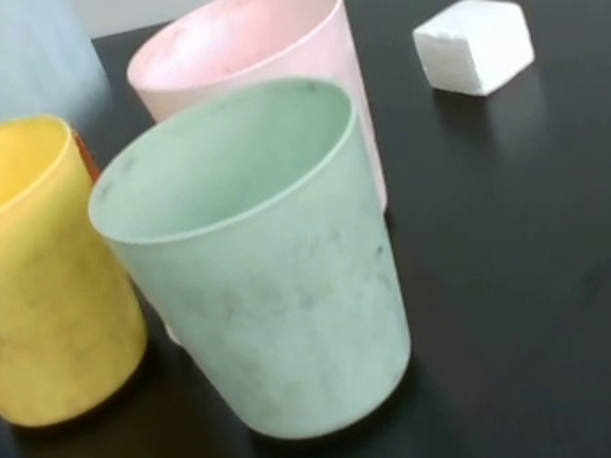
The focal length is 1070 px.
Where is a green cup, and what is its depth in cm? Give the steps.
Location: (234, 193)
Edge pixels: (185, 111), (391, 393)
Size in pixels = √((391 - 185)² + (393 - 111)²) = 349 px
Actual size ≈ 10.0 cm
Distance from the camera = focal length × actual size / size in pixels = 1070 × 10.0 / 349 = 30.7 cm
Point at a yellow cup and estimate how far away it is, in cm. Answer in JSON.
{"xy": [24, 314], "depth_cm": 31.6}
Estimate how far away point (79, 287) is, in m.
0.323
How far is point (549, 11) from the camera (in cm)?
44.2
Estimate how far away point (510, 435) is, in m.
0.263
